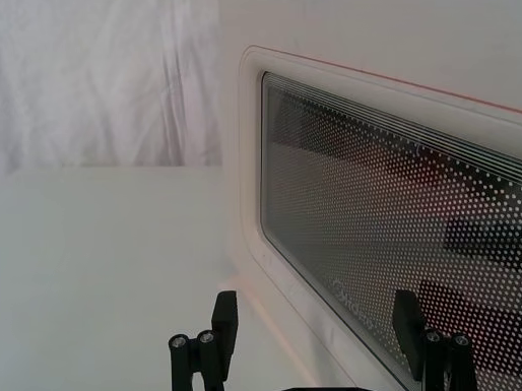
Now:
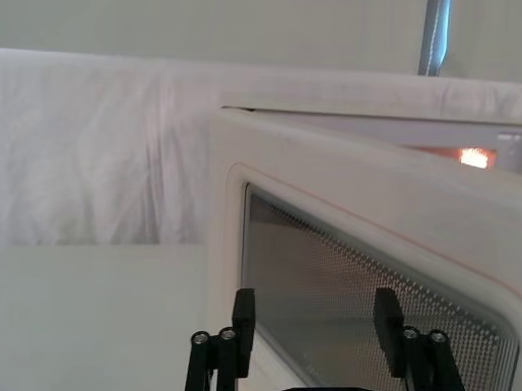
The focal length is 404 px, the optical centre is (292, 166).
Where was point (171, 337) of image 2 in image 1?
[188, 259]
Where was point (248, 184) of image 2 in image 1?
[265, 73]
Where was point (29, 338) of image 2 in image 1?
[42, 257]
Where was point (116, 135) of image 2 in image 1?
[130, 48]
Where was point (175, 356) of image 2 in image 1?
[191, 279]
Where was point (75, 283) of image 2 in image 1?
[92, 204]
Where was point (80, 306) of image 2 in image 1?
[96, 226]
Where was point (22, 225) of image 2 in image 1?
[43, 148]
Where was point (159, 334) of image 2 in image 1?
[176, 256]
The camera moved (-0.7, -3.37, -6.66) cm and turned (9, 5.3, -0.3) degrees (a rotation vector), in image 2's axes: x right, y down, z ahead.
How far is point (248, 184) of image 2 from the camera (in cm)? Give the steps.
In image 1: (265, 73)
Lens distortion: small
Corrected for the turn = (265, 73) rotated by (-9, -5.3, 0.3) degrees = (228, 137)
Parallax in y = 137 - 184 = -47 px
Pixels from centre = 137 - 166 = -29 px
Depth = (focal length × move down - pixels from centre × move ahead) / parallax = (404 × (-3.37) - (-29) × (-6.66)) / (-47) = (-1361.48 - 193.14) / (-47) = -1554.62 / (-47) = 33.1 cm
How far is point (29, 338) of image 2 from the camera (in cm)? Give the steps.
In image 1: (42, 257)
Lens distortion: small
Corrected for the turn = (42, 257) rotated by (-9, -5.3, 0.3) degrees = (-29, 334)
Parallax in x = -29 - 29 = -58 px
Pixels from centre = -29 - 292 = -321 px
Depth = (focal length × move right - pixels from centre × move ahead) / parallax = (404 × (-0.7) - (-321) × (-6.66)) / (-58) = (-282.8 - 2137.86) / (-58) = -2420.66 / (-58) = 41.7 cm
